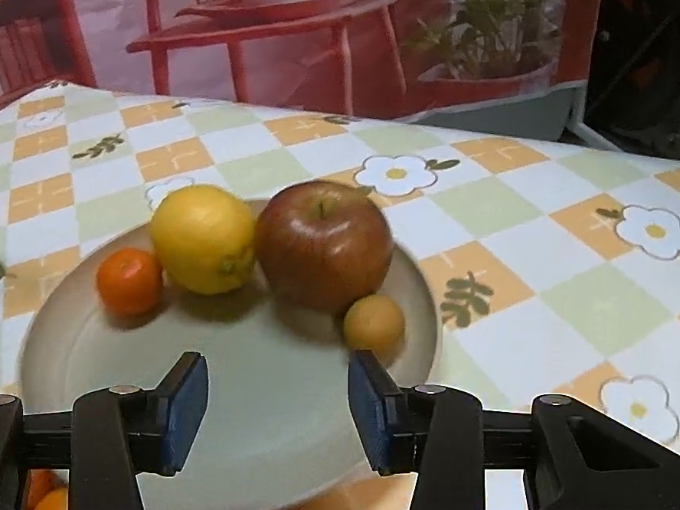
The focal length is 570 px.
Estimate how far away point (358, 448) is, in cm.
20.4
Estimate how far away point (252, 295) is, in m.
0.30
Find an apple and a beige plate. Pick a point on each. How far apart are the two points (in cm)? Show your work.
Apple: at (323, 242), depth ≈ 25.0 cm
Beige plate: at (276, 439), depth ≈ 22.7 cm
Offset across the image ≈ 8.4 cm
Depth offset = 25.0 - 22.7 = 2.3 cm
Distance = sqrt(offset across the image^2 + depth offset^2) = sqrt(8.4^2 + 2.3^2) = 8.7 cm
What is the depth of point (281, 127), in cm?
47.0
